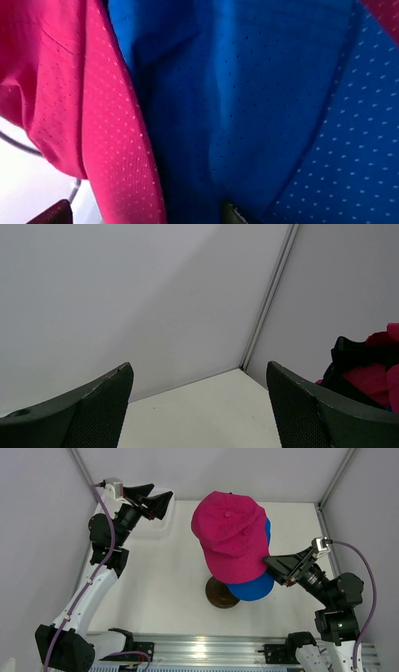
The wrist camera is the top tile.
> is it lined up with the blue cap at x=225, y=69 within 3 centimetres or not
Answer yes or no.
No
> If the end effector travels 1 centimetre straight along where it's pointed, does it stop short of the blue cap at x=225, y=69? Answer yes or no.
Yes
> Q: how far are the fingertips from the magenta brim at x=125, y=216? No need to be exact. Say it as you would aloud.
One centimetre
